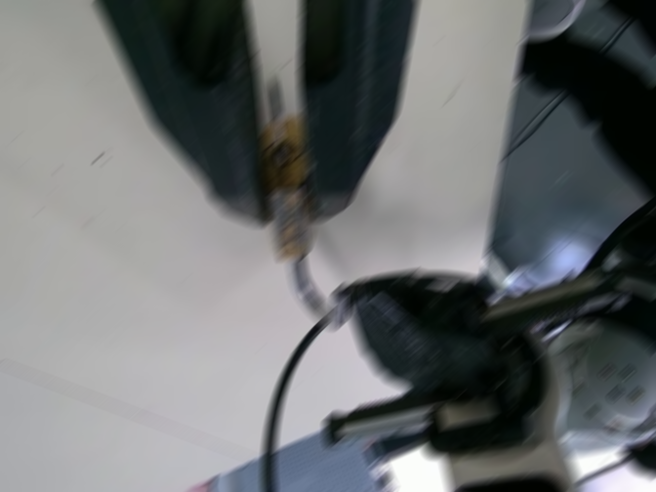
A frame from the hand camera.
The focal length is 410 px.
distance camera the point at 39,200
It's roughly 181mm from the lens.
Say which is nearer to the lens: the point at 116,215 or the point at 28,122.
The point at 28,122 is in front.
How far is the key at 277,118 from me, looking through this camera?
94mm or so.
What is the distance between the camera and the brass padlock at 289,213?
I'd estimate 91mm.
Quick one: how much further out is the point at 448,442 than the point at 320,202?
Just about 54mm.
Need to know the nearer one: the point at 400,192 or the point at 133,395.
That's the point at 400,192.
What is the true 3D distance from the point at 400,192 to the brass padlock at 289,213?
Around 188mm, point to point.
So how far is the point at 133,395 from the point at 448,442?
It comes to 284mm.
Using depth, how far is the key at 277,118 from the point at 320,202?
Looks like 26mm.
